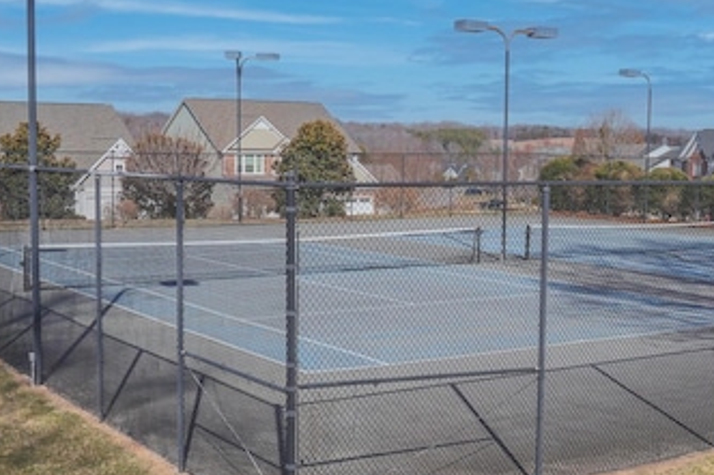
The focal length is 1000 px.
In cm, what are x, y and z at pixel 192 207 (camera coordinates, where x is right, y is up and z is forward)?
(-533, 100, 3349)

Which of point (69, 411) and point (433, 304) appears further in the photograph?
point (433, 304)

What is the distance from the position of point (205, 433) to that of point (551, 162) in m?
42.1

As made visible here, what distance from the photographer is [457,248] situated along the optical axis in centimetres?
3027

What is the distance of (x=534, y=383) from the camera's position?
488 inches

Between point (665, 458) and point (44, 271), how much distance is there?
18.5 m

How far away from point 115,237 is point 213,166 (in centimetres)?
2214

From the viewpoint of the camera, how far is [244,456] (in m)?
9.44

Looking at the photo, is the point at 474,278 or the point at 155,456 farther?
the point at 474,278

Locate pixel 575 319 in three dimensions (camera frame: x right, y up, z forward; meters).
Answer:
(3.95, -1.48, 17.86)

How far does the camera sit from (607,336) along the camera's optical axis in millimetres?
15918

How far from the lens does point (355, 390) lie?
12.5 metres

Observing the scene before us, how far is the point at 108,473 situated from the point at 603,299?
13.3 metres

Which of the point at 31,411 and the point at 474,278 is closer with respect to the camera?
the point at 31,411

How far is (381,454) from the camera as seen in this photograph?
917 cm

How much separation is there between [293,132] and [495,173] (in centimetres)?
1795

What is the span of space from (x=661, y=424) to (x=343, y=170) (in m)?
35.3

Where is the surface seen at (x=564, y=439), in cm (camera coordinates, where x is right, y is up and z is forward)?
(211, -206, 1009)

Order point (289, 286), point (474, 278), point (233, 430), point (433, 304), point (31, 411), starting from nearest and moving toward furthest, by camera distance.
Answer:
point (289, 286) < point (233, 430) < point (31, 411) < point (433, 304) < point (474, 278)

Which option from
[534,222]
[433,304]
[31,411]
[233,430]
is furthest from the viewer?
[534,222]

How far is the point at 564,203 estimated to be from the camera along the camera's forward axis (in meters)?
39.6

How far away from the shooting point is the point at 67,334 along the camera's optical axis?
13.7m

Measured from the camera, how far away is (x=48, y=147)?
152ft
